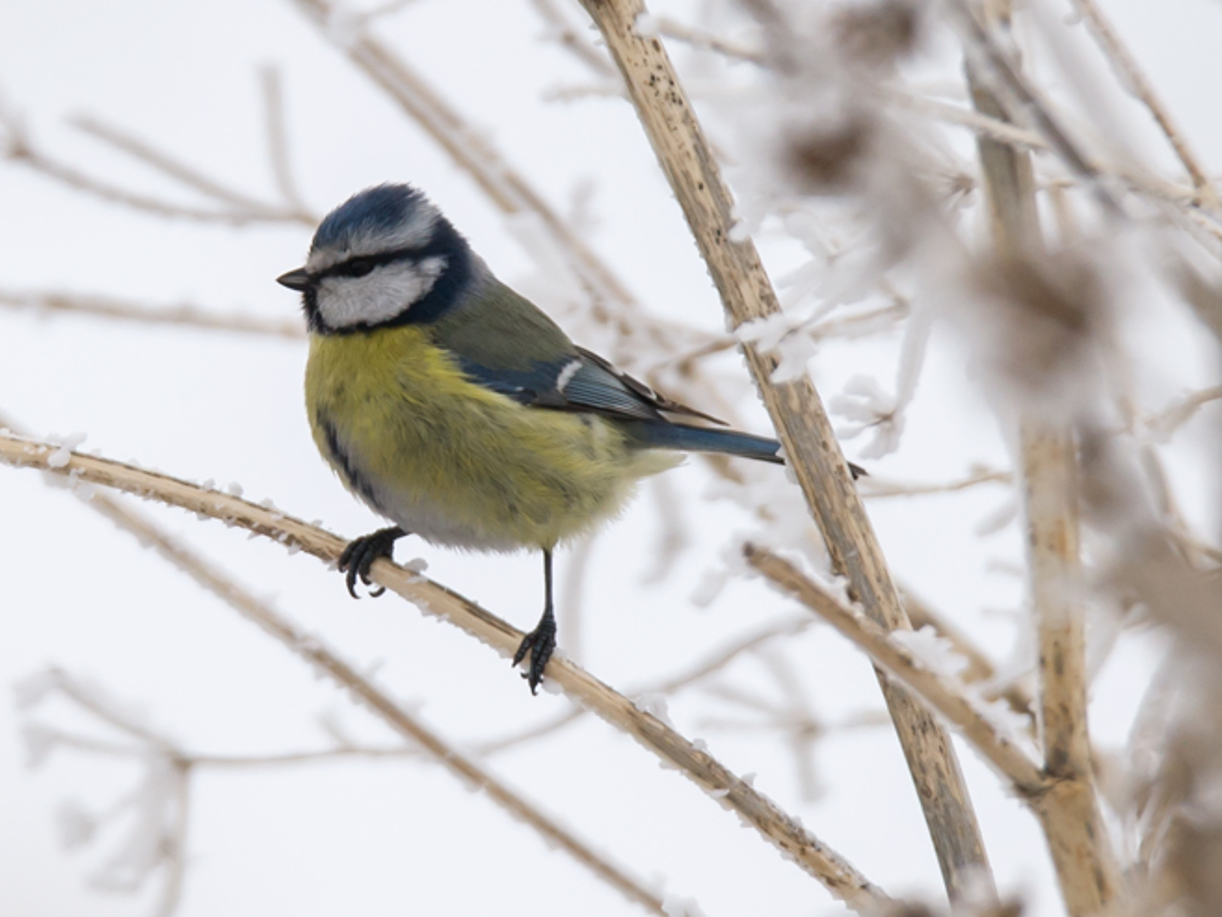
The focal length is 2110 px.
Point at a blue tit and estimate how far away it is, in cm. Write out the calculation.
Location: (469, 400)
Opposite edges: (305, 263), (611, 516)
Size in the image = √((611 − 305)² + (516 − 263)²) = 397 px
True size ≈ 6.7 cm
Distance = focal length × true size ÷ size in the image = 2110 × 6.7 ÷ 397 = 35.6 cm
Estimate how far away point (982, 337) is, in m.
0.159
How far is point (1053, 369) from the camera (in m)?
0.158
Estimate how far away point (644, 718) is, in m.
0.236
